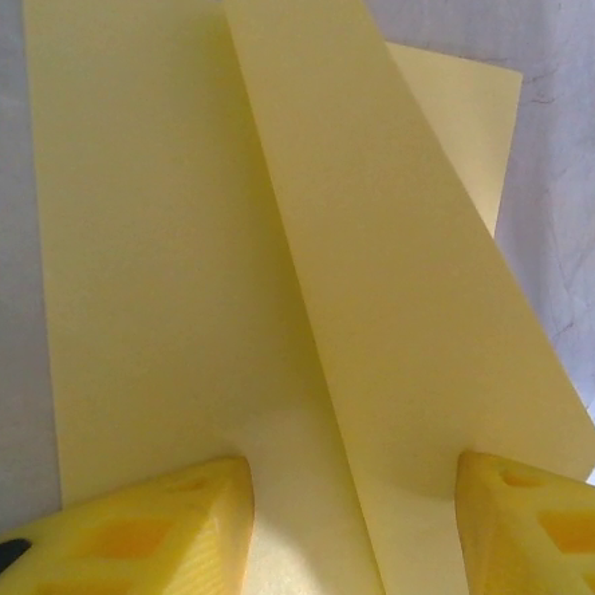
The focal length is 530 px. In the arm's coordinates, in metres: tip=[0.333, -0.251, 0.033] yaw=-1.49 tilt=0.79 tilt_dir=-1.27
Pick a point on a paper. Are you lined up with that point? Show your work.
Paper: at (440, 362)
Where the gripper would land if lowered straight down: (301, 450)
Offset right in the image ≈ 0.014 m
Offset up in the image ≈ 0.021 m
Image right, in the arm's axes = (cos(yaw), sin(yaw)) = (cos(-1.49), sin(-1.49)) = (0.081, -0.997)
Image up, in the arm's axes = (-sin(yaw), cos(yaw)) = (0.997, 0.081)
Move = offset right * image right + offset up * image up = 0.014 * (0.081, -0.997) + 0.021 * (0.997, 0.081) = (0.022, -0.012) m
New position = tip + move = (0.333, -0.251) + (0.022, -0.012) = (0.355, -0.263) m
Length of the move = sqrt(0.022^2 + (-0.012)^2) = 0.025 m
Lined up (within 0.02 m)? 0.025 >= 0.02, so no
